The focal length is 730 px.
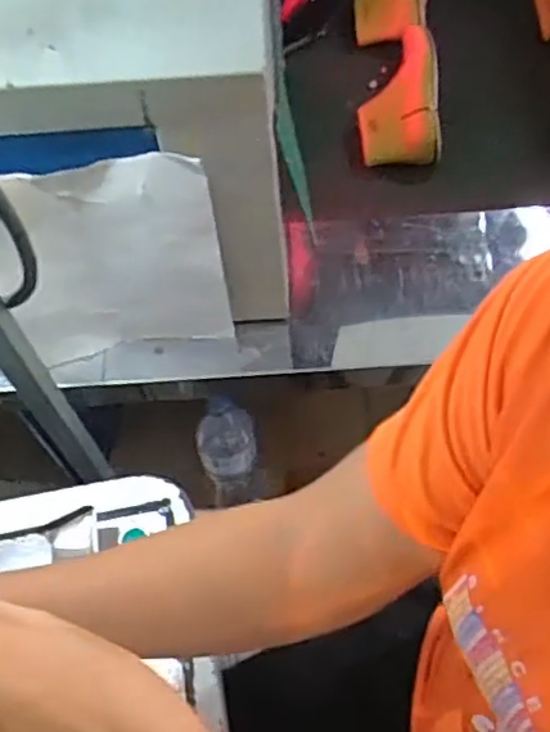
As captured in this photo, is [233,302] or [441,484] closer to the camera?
[441,484]

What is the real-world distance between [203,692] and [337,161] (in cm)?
80.2

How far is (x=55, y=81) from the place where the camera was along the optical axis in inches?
24.17

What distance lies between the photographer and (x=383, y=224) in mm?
955

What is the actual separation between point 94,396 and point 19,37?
1.398 ft

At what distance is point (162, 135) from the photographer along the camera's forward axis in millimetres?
660

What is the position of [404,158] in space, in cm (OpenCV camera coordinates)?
(18.3, -29.2, 105.0)

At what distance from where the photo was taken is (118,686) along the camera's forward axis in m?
0.261

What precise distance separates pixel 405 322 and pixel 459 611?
1206 millimetres

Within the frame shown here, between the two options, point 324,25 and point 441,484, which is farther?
point 324,25

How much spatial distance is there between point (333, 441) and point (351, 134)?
692 millimetres

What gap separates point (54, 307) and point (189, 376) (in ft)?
0.560

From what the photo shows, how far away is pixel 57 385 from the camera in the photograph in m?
0.877

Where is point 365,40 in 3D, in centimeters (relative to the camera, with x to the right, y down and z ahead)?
(14.2, -50.8, 117.4)

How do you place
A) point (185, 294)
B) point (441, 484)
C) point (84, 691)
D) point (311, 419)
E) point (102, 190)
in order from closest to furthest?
point (84, 691) → point (441, 484) → point (102, 190) → point (185, 294) → point (311, 419)

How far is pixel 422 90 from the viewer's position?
3.386ft

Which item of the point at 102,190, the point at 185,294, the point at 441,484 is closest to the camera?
the point at 441,484

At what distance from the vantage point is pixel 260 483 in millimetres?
1555

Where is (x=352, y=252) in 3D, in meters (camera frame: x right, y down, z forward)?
(0.099, -0.143, 0.936)

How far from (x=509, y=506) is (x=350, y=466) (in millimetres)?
114

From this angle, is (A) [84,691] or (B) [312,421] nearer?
(A) [84,691]

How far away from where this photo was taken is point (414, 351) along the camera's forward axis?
1565 millimetres

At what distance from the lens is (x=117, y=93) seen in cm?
61.8
